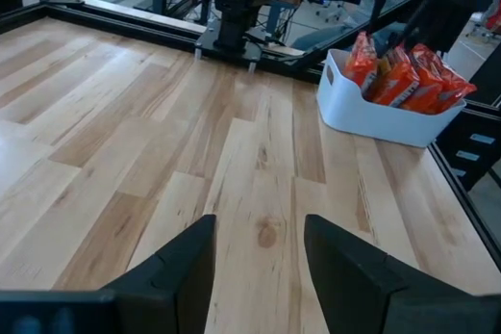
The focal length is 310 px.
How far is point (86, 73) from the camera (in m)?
0.470
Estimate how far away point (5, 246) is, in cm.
23.9
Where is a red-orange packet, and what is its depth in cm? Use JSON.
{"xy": [362, 63], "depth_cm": 42.8}
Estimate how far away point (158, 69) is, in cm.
52.7
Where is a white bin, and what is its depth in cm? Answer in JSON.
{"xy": [360, 116], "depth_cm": 46.2}
